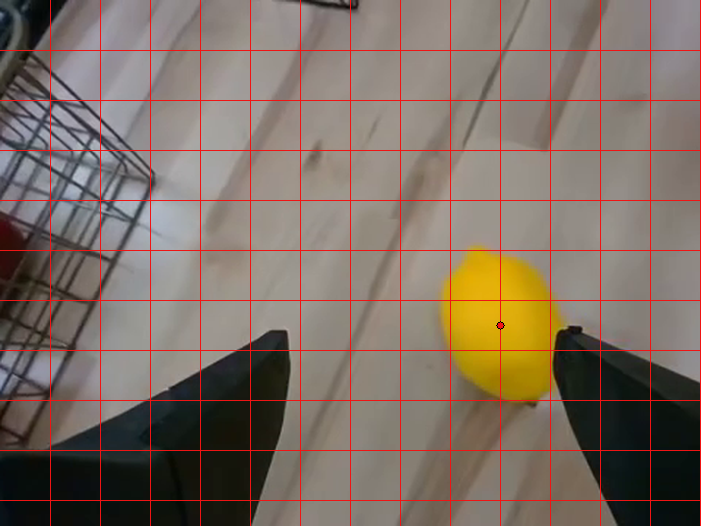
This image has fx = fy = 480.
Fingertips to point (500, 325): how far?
8.8 centimeters
